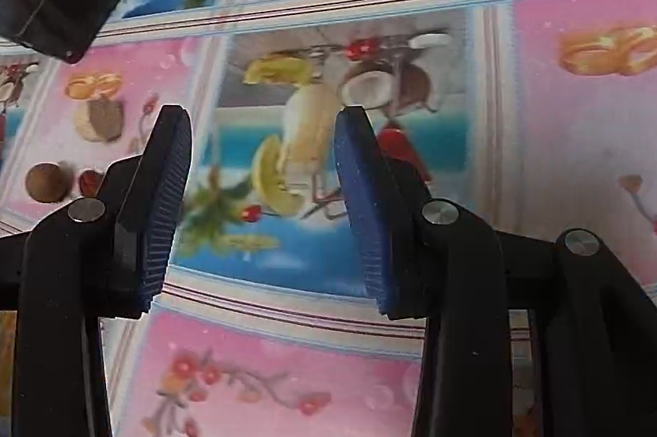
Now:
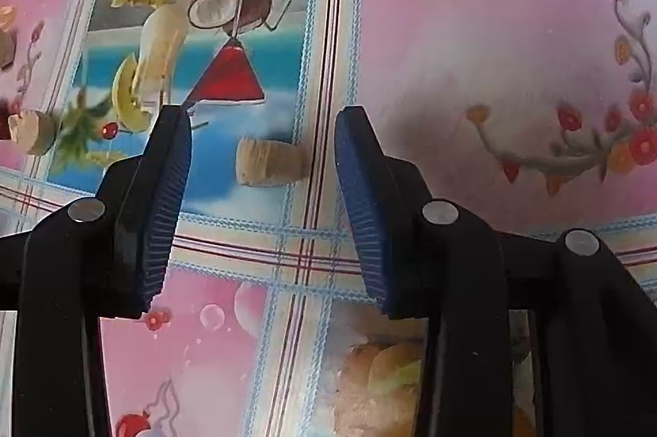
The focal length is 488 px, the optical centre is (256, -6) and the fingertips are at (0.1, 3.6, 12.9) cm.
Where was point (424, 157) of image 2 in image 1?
[588, 226]
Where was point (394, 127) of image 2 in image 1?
[558, 198]
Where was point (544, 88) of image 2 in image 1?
out of view
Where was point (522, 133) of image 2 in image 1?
out of view
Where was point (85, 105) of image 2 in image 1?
[219, 185]
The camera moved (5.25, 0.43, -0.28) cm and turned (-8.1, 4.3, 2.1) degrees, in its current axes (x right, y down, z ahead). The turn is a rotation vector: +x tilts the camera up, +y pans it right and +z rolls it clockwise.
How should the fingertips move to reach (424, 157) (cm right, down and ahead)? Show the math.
Same point in image 1: (588, 226)
Lens distortion: too large to triangulate
Depth by eye ~ 14.5 cm
Right of the camera ~ 5.4 cm
Down from the camera ~ 5.3 cm
From the fingertips = (right, down, depth) - fingertips = (5.4, 5.3, 14.5) - (0.1, 3.6, 12.9) = (5.3, 1.7, 1.6) cm
Between the fingers? no
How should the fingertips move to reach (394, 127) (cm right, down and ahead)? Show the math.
Same point in image 1: (558, 198)
Lens distortion: too large to triangulate
Depth by eye ~ 15.5 cm
Right of the camera ~ 4.6 cm
Down from the camera ~ 4.5 cm
From the fingertips = (right, down, depth) - fingertips = (4.6, 4.5, 15.5) - (0.1, 3.6, 12.9) = (4.5, 0.9, 2.6) cm
Between the fingers? no
